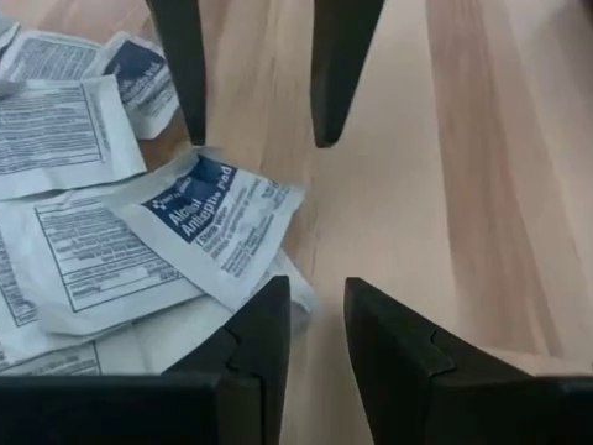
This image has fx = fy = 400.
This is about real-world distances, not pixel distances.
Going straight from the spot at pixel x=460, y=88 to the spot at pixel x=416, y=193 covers 6.5 centimetres.
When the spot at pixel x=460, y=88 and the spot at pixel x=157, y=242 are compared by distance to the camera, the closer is the spot at pixel x=157, y=242.
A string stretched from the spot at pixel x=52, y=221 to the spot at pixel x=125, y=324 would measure 3.7 centimetres.
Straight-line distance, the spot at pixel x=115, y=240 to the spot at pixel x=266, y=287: 4.8 centimetres.
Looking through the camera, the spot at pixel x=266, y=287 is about 9.8 centimetres away.
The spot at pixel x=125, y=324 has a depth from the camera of 10.4 centimetres.
